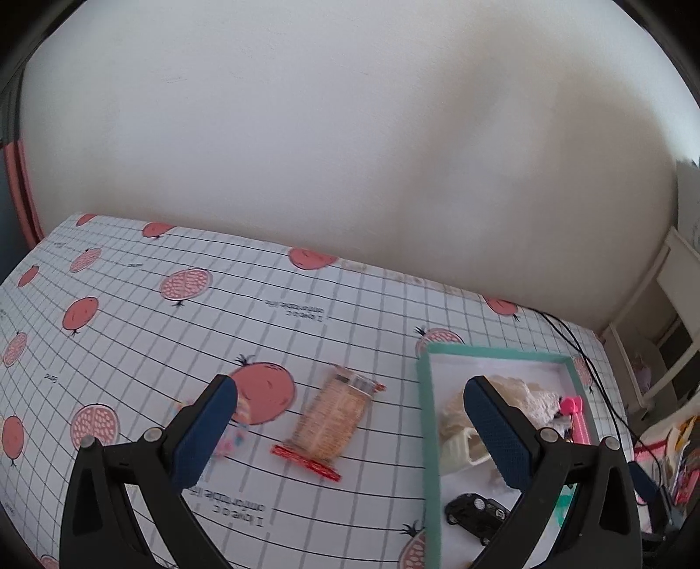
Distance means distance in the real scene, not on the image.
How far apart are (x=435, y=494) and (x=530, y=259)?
0.39m

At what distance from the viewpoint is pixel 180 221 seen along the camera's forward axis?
44.3cm

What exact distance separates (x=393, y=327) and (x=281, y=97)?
341 millimetres

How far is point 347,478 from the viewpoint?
0.589 feet

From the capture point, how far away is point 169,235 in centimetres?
35.6

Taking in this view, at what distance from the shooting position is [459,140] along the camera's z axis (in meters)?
0.29

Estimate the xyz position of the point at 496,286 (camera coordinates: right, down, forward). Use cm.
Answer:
(25.7, -2.6, 42.0)

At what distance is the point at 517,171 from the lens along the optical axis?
11.44 inches

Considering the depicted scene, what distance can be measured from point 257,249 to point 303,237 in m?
0.10

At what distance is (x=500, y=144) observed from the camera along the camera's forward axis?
0.27m

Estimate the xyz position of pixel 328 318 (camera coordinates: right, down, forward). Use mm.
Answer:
(-23, 19, 295)

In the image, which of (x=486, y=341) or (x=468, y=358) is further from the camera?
(x=486, y=341)

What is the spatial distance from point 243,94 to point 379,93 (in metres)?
0.20

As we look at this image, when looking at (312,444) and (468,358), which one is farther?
(468,358)

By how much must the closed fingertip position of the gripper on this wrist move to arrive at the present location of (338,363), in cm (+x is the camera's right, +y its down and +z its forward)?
(-1.0, 2.6, 12.6)

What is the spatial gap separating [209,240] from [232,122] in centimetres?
18.7

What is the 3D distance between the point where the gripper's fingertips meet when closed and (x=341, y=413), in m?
0.09

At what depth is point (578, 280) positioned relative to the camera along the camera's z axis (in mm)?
367

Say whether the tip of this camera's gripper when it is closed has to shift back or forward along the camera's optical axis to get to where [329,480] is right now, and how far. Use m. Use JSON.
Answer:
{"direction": "forward", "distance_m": 0.046}

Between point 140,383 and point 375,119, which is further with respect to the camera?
point 375,119

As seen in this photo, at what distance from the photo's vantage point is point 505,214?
33.8 centimetres

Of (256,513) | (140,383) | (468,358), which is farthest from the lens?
(468,358)

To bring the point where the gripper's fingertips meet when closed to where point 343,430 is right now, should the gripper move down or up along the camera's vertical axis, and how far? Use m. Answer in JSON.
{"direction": "down", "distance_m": 0.064}

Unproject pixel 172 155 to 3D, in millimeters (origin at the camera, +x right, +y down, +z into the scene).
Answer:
(-319, -263, 353)

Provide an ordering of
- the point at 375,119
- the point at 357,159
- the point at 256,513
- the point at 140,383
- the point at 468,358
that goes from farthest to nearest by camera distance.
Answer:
the point at 357,159
the point at 375,119
the point at 468,358
the point at 140,383
the point at 256,513

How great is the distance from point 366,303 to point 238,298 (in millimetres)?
151

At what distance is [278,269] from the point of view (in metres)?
0.34
